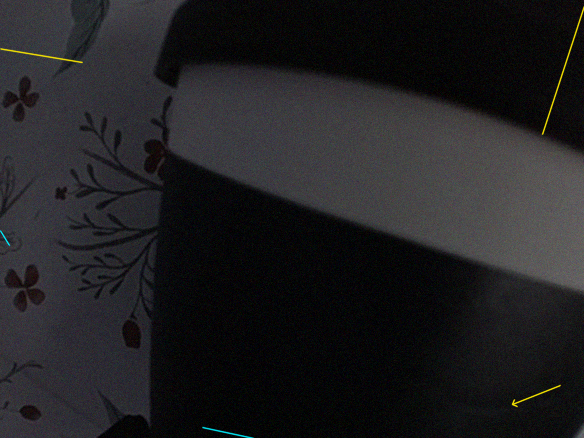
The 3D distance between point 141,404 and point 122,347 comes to 0.02 meters.
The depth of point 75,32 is 0.10 meters.
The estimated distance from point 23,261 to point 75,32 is 0.07 meters.
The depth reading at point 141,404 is 0.11 meters.
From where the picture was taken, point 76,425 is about 0.11 meters away.
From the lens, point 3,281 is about 0.10 meters away.
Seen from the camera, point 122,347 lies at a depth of 0.11 meters.
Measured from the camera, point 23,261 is 0.10 meters away.
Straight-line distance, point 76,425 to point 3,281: 0.05 meters.
